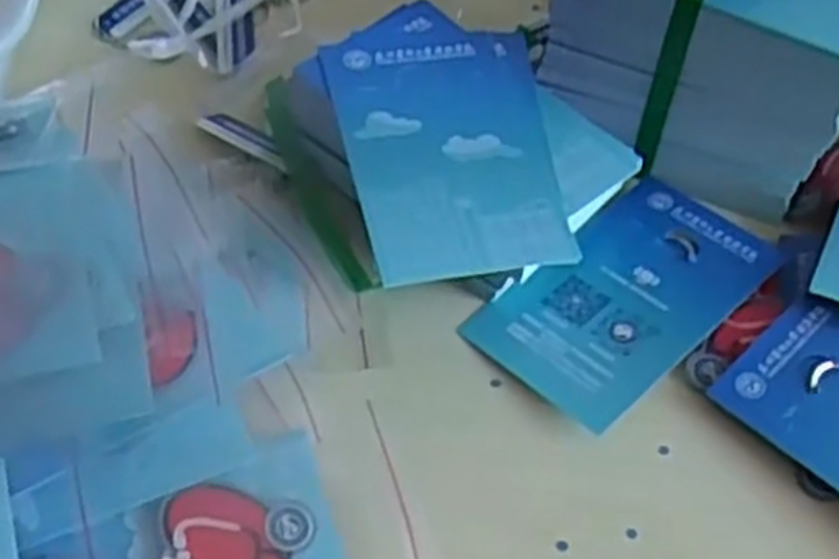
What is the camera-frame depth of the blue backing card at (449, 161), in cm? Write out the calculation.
Edges: (418, 43), (479, 275)
Physical span across the view ≈ 10.1 cm
Span in the image = sqrt((479 - 418)^2 + (275 - 43)^2) = 240 px
Focal length ≈ 1060 px
Distance = focal length * physical span / span in the image = 1060 * 10.1 / 240 = 44.6 cm
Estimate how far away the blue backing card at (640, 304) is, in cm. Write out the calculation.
Edges: (525, 384), (716, 212)
Physical span across the view ≈ 11.6 cm
Span in the image = sqrt((716 - 525)^2 + (384 - 212)^2) = 257 px
Distance = focal length * physical span / span in the image = 1060 * 11.6 / 257 = 47.8 cm
